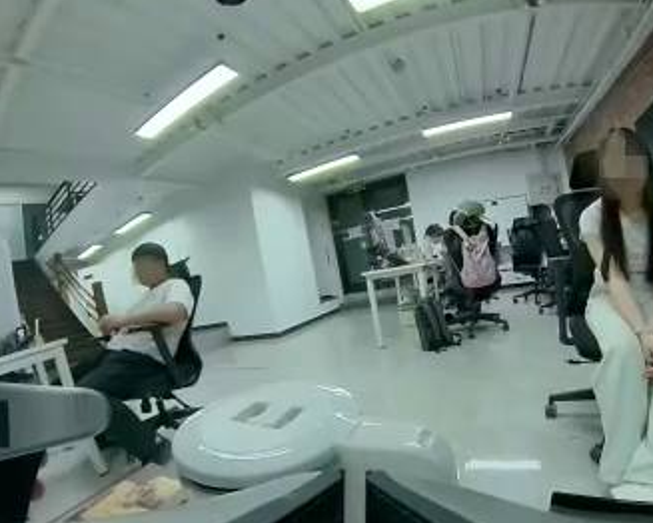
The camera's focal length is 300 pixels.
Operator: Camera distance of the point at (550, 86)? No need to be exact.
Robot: 3.3 metres.
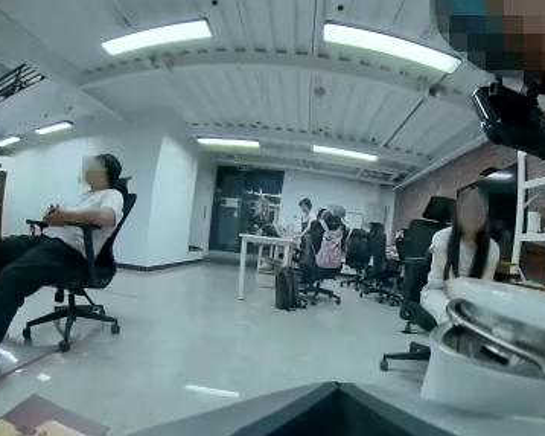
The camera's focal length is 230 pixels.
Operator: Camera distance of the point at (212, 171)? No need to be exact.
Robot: 5.4 metres.
